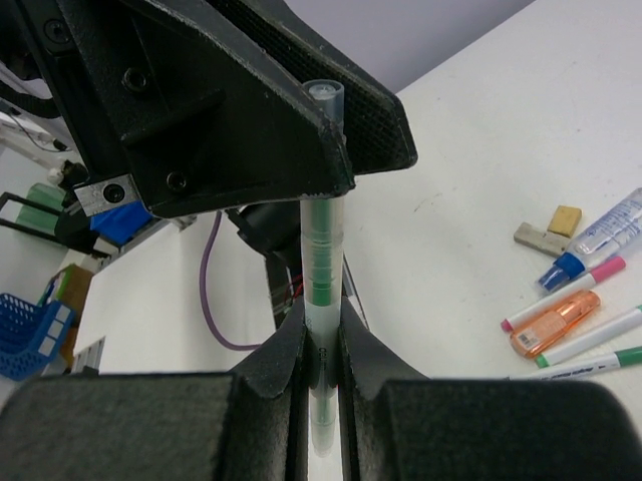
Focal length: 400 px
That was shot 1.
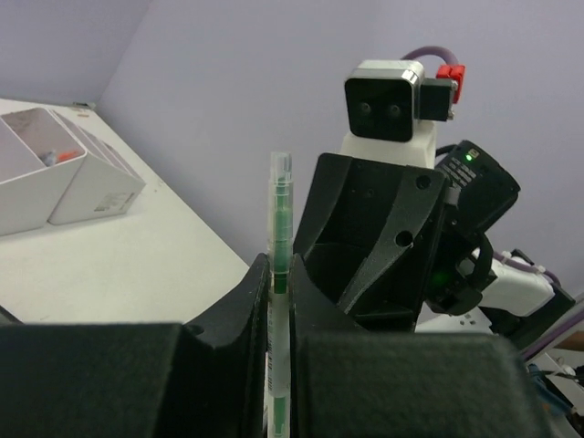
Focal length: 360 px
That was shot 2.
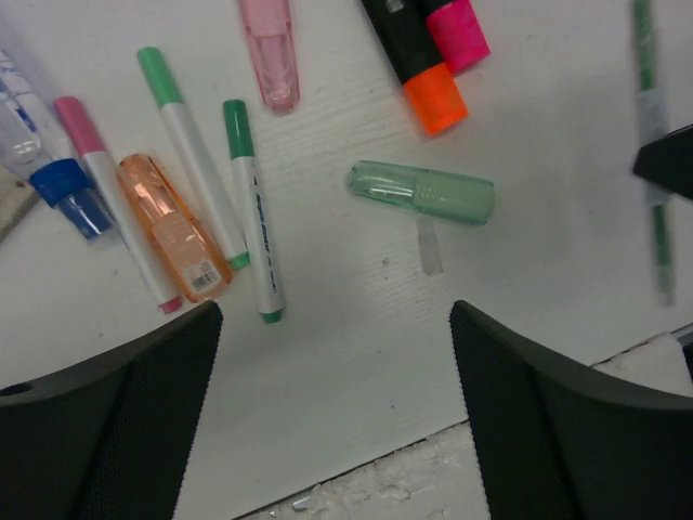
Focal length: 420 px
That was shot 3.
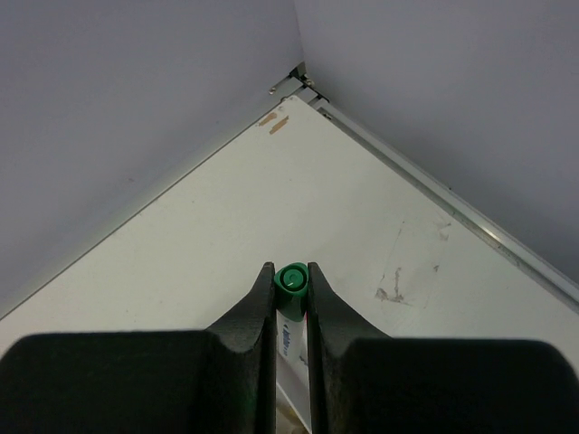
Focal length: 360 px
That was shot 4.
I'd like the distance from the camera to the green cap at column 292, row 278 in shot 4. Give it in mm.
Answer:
124
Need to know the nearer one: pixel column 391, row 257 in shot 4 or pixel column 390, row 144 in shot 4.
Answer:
pixel column 391, row 257 in shot 4
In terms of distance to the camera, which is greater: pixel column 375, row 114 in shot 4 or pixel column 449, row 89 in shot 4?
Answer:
pixel column 375, row 114 in shot 4
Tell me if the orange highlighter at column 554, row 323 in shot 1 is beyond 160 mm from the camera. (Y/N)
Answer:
Y
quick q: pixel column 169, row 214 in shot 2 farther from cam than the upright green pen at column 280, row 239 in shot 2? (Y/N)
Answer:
Y
